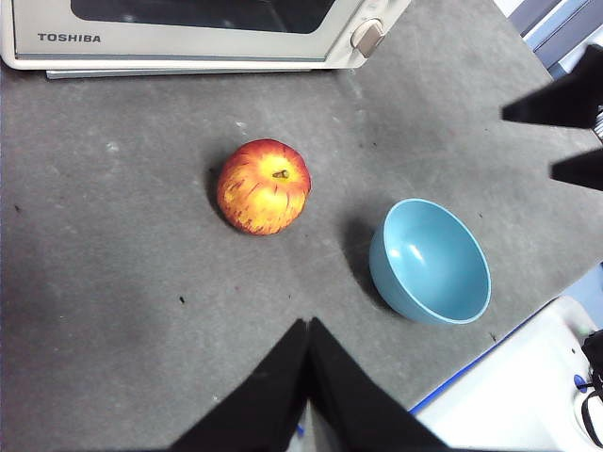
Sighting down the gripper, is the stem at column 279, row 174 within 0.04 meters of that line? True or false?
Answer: true
